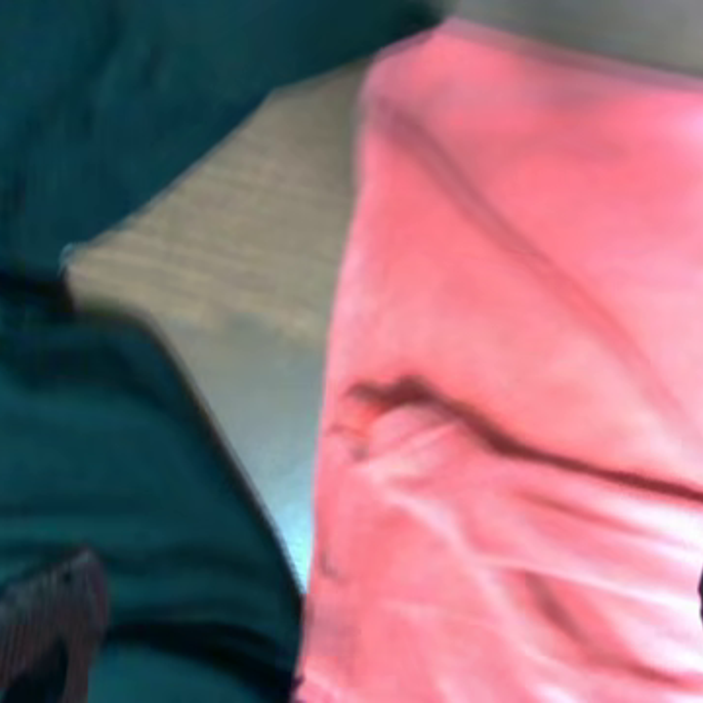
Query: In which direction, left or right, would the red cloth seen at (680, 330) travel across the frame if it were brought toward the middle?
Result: left
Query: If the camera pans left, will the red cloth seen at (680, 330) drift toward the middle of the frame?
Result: no
